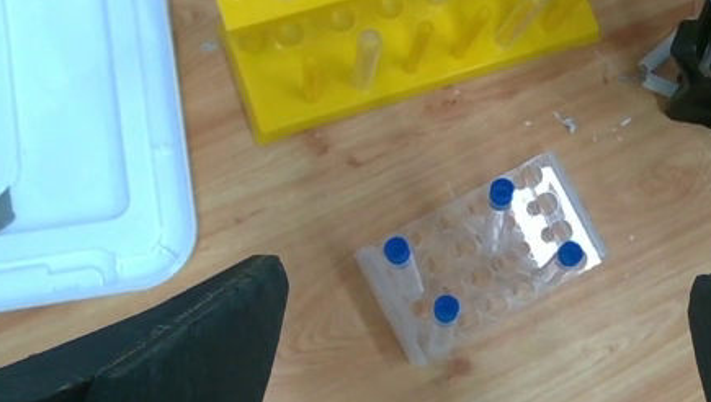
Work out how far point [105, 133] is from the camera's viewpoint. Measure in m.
0.435 meters.
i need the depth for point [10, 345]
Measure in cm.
42.3 centimeters.
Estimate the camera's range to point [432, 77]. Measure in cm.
44.1 centimeters.
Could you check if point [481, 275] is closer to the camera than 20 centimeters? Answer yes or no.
No.
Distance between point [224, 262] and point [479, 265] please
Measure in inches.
5.9 inches.
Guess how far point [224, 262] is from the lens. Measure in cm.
43.3 centimeters.
